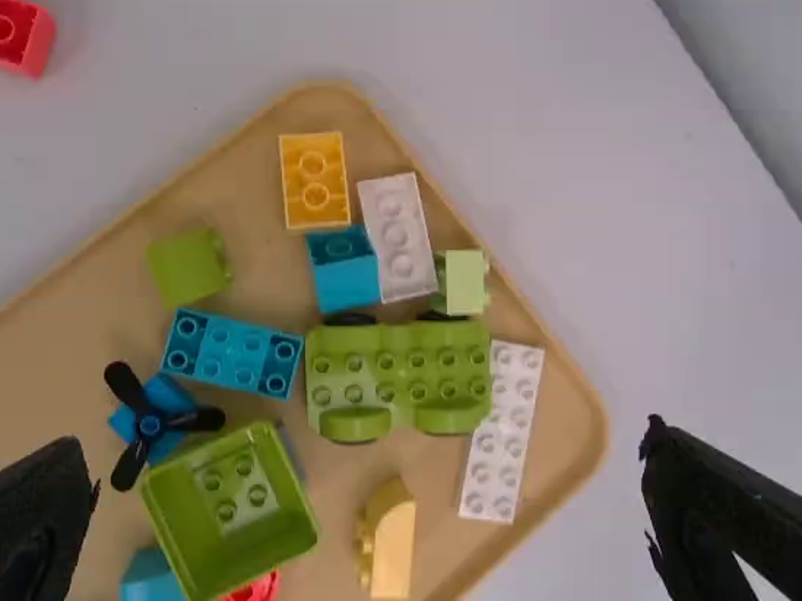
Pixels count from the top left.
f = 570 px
Aligning the claw with the red brick at column 6, row 31 in the gripper's frame takes 7.0 inches to the left and 1.9 inches up.
Reaching the curved yellow block at column 390, row 543 means the fingers travel 0.5 inches to the right, 7.0 inches down and 4.7 inches forward.
To line the gripper up with the yellow brick at column 313, row 179, it needs to move 1.0 inches to the left.
